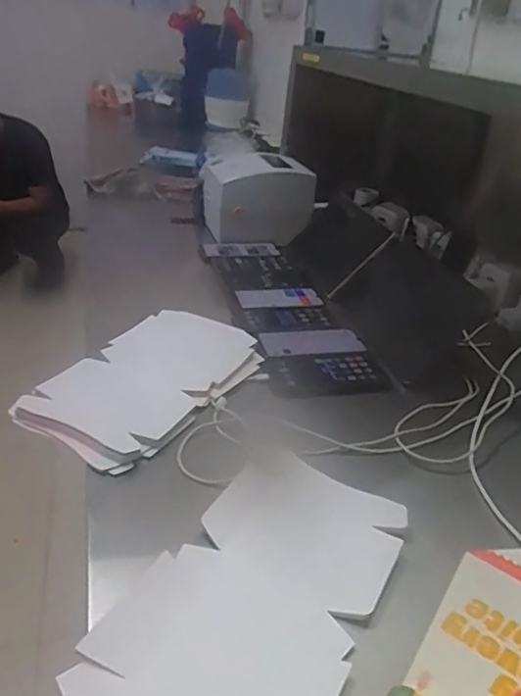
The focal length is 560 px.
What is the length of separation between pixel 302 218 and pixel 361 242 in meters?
0.15

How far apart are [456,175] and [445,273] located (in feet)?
1.58

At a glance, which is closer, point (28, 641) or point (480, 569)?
point (480, 569)

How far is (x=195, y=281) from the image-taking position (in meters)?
1.14

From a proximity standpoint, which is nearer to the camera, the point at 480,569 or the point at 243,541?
the point at 480,569

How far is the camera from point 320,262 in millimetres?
1260

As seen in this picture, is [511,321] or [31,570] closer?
[511,321]

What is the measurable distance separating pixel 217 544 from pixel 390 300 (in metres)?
0.82

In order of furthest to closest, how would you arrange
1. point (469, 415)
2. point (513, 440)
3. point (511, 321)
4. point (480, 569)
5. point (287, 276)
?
point (287, 276)
point (511, 321)
point (513, 440)
point (469, 415)
point (480, 569)

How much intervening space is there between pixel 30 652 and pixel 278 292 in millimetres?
953

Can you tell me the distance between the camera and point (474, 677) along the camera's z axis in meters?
0.38

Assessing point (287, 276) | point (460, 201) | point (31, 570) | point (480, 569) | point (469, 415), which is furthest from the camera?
point (460, 201)

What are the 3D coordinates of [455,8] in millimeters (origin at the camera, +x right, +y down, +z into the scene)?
(441, -766, 1252)

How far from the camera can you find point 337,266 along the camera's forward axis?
1259mm

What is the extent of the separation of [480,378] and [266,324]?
0.34 m

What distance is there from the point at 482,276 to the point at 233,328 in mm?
548

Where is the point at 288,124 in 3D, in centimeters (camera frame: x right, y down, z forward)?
(7.4, -59.1, 146.6)

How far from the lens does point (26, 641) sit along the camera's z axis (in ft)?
4.05

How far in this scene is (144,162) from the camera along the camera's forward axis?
1.98 metres

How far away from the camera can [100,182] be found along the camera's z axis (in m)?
1.64

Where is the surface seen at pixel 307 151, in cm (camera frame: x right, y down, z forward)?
(12.5, -51.8, 146.4)

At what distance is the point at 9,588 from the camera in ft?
4.42

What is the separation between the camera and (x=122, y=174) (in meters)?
1.68
